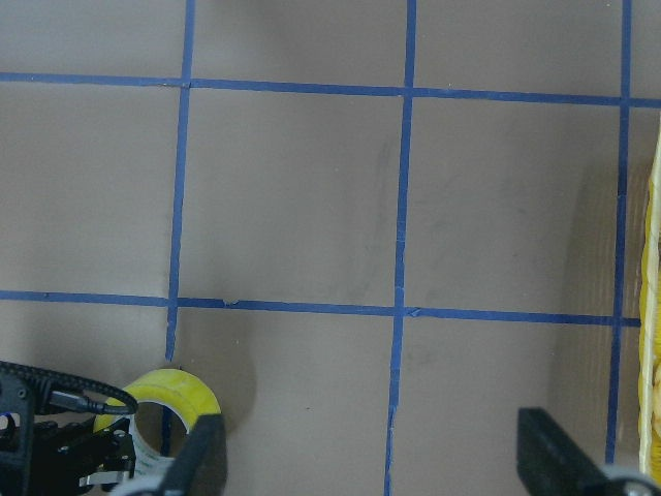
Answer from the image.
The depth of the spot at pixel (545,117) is 51 cm.
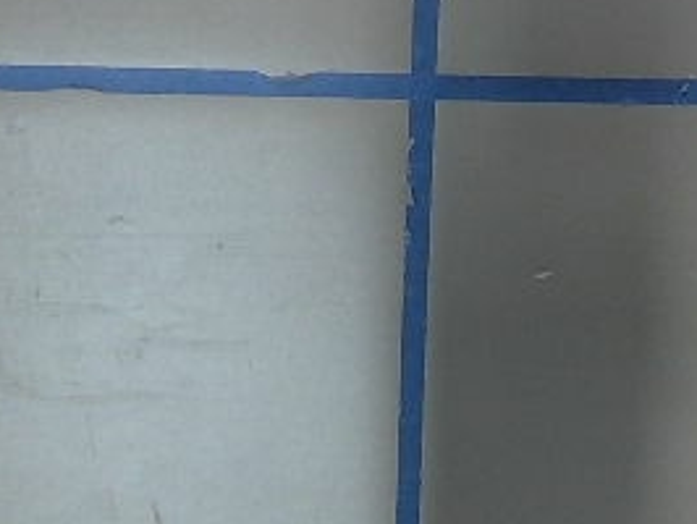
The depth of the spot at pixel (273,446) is 50 cm.
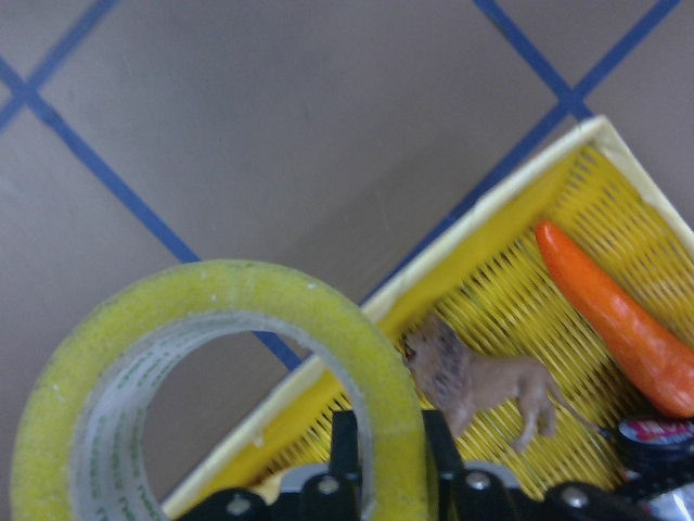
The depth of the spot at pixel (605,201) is 29 cm.
